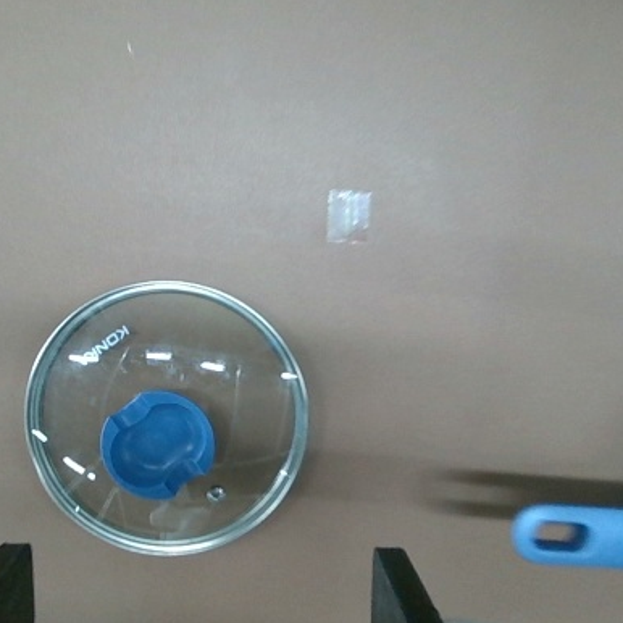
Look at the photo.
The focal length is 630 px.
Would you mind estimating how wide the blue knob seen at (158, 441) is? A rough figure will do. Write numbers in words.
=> Six centimetres.
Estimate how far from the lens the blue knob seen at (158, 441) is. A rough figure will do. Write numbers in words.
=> Thirty-four centimetres.
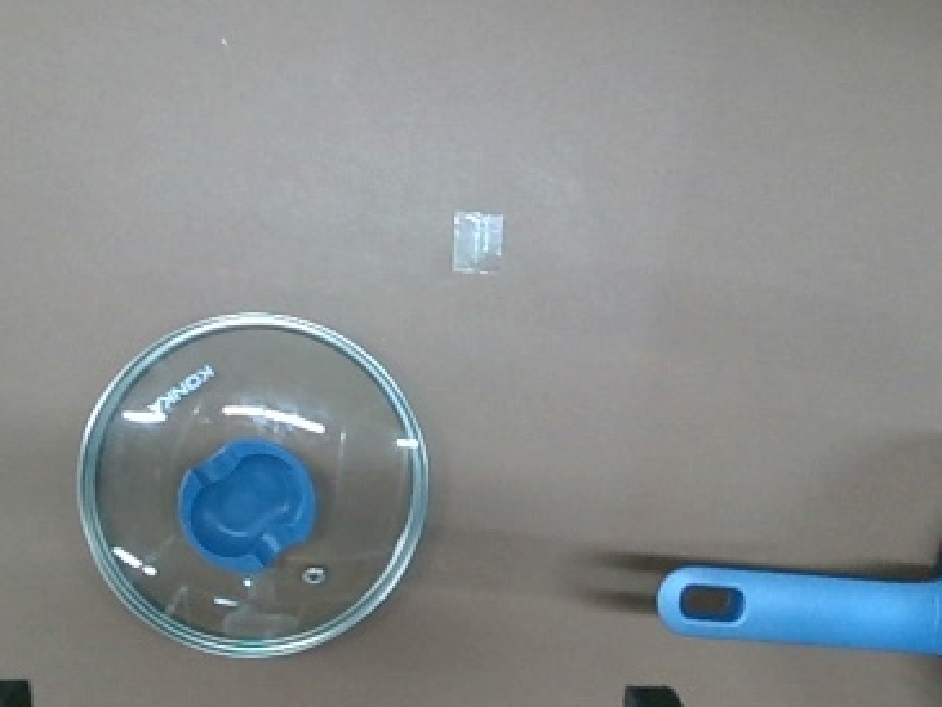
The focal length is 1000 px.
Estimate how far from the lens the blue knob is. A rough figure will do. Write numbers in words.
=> Forty-five centimetres.
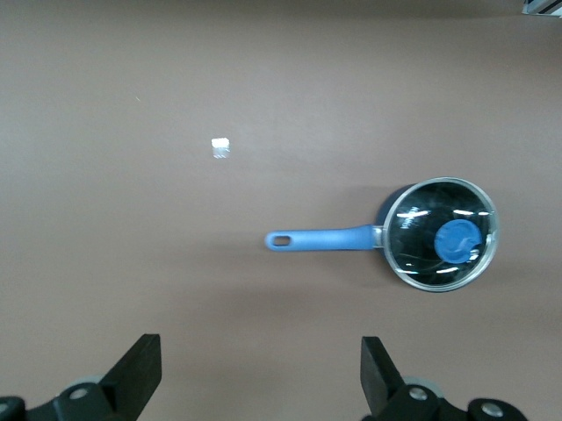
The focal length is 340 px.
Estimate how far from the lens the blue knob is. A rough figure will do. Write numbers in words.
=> Forty-five centimetres.
